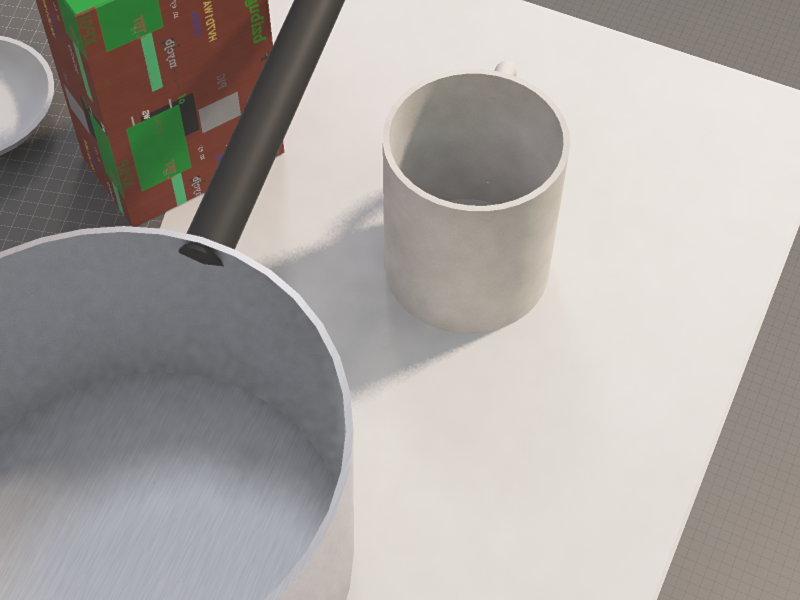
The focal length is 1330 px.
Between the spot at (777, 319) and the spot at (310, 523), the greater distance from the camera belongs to the spot at (777, 319).
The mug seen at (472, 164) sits 69.4 cm from the camera.
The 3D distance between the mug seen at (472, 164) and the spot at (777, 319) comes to 91.9 cm.
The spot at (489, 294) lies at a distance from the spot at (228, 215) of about 14.4 cm.
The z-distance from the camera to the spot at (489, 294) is 64.6 cm.
